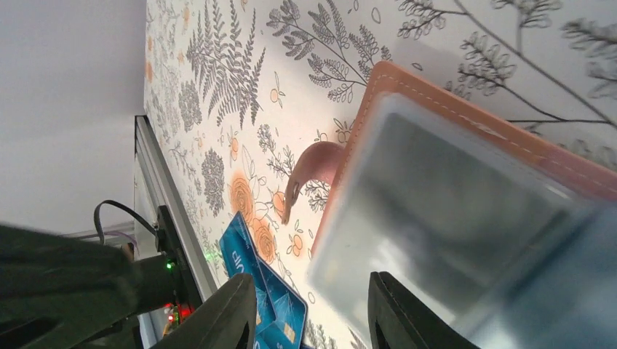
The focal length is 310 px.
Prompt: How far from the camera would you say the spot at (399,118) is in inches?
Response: The spot at (399,118) sits about 4.3 in away.

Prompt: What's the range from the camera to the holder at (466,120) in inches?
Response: I'd estimate 3.6 in.

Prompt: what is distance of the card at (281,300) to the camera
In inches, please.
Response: The camera is 7.9 in from the card at (281,300).

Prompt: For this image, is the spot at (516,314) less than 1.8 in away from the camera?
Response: No.

